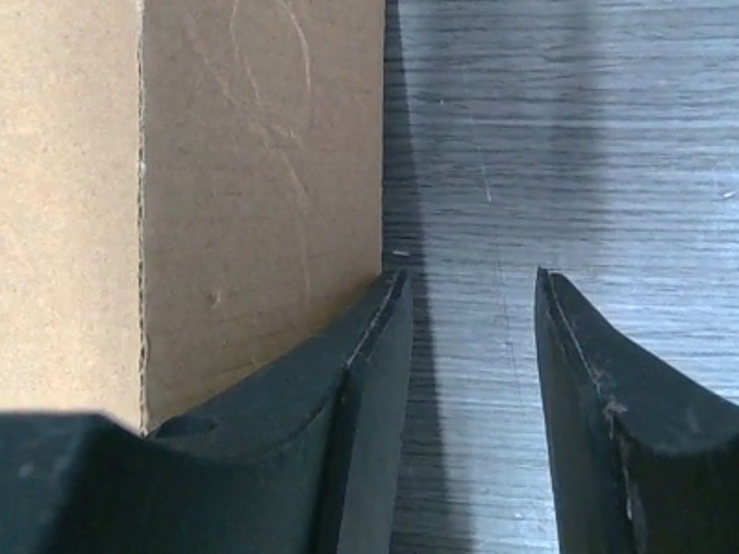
the paper box at pixel (x=234, y=173) z distance from camera ... 12 cm
the paper box at pixel (x=234, y=173) lateral offset ... left: 4 cm
